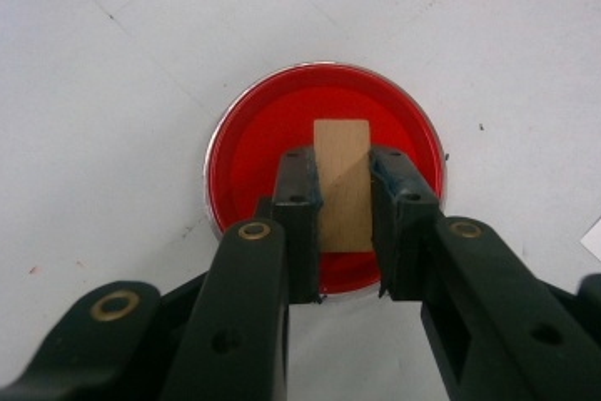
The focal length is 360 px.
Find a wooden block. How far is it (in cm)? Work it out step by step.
Location: (343, 142)
Edge pixels: (341, 120), (344, 250)
Size in the image = sqrt((344 - 341)^2 + (250 - 120)^2) = 130 px
Actual size ≈ 3.7 cm
Distance = focal length * actual size / size in the image = 360 * 3.7 / 130 = 10.2 cm
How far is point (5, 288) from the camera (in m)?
0.123
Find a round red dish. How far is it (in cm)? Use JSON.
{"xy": [311, 92], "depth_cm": 12.2}
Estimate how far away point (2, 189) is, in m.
0.128
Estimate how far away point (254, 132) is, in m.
0.120
